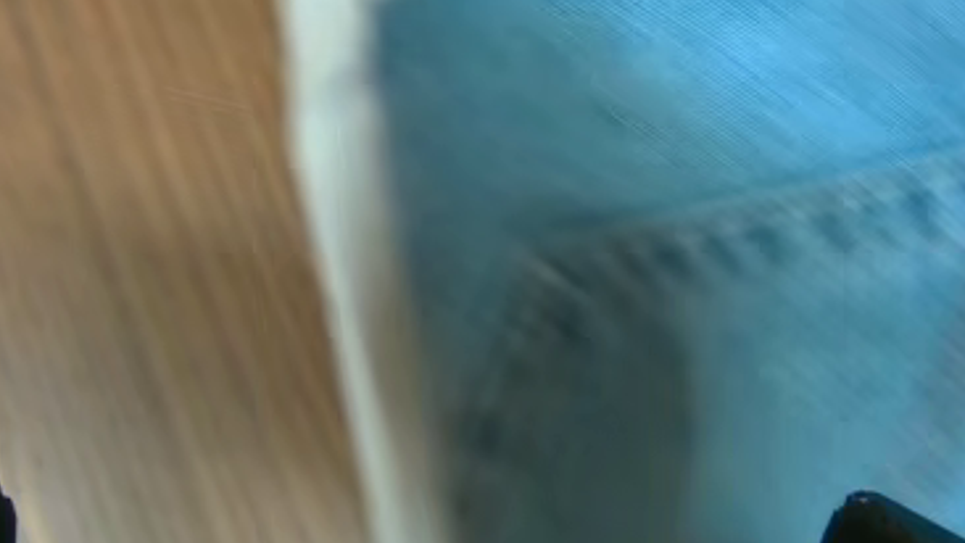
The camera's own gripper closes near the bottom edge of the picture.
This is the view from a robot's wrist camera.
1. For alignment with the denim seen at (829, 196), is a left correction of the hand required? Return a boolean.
false
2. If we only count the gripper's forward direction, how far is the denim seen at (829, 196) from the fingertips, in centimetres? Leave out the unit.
12.6
